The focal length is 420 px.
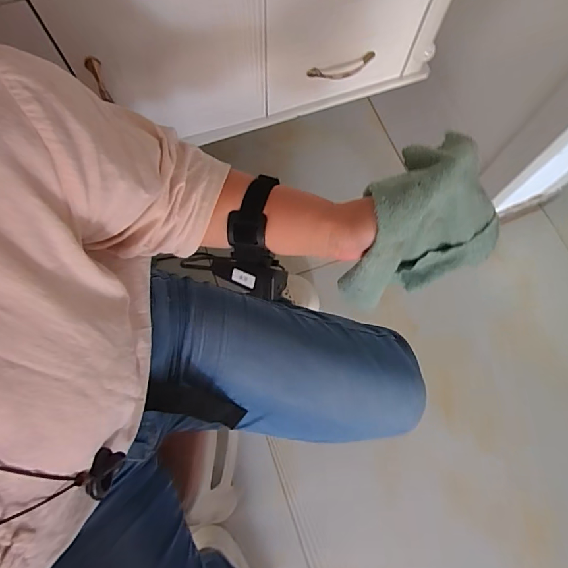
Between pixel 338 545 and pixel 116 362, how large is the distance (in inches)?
30.81

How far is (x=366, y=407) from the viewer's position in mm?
534

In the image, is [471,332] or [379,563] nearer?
[379,563]

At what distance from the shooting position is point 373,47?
0.654 m

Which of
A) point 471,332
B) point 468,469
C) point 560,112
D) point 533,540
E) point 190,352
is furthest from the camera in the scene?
point 471,332

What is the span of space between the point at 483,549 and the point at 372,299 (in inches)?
26.74

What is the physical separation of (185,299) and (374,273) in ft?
0.820

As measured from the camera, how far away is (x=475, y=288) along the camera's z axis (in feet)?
3.389

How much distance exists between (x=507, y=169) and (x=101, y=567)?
0.779 metres

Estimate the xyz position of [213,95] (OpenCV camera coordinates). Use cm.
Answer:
(-10.8, -28.7, 62.4)

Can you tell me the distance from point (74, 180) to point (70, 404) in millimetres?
130

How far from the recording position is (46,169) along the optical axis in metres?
0.204

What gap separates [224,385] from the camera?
523 millimetres

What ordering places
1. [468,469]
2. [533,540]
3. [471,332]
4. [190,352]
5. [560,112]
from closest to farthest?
1. [190,352]
2. [560,112]
3. [533,540]
4. [468,469]
5. [471,332]

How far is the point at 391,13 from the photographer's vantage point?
59.6 centimetres

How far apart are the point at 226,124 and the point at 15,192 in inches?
21.78

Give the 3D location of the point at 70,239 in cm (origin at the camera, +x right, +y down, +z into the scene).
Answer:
(-11.8, -2.5, 22.8)

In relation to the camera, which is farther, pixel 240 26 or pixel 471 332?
pixel 471 332

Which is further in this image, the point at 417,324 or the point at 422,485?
the point at 417,324

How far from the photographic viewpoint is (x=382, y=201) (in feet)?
1.064

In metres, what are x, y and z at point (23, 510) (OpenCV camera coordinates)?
(-0.154, 0.133, 0.256)

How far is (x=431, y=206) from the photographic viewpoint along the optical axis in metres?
0.333

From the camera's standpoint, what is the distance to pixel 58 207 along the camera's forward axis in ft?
0.721
